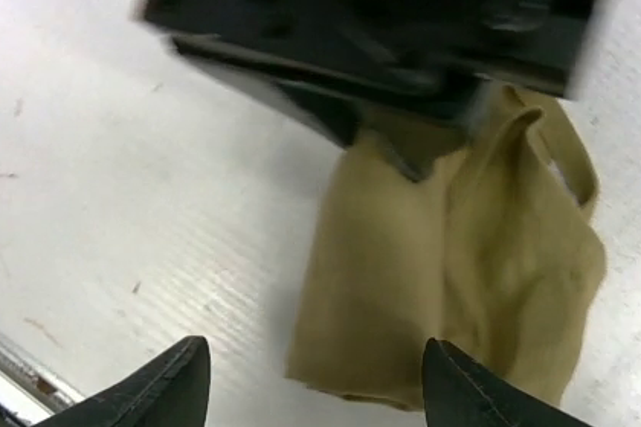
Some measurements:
Is the tan cloth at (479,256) found on the right side of the jaws from the camera's view? Return a boolean. true
How much further along its pointing direction must the tool tip go to reach the level of the tan cloth? [centimetres] 3.9 centimetres
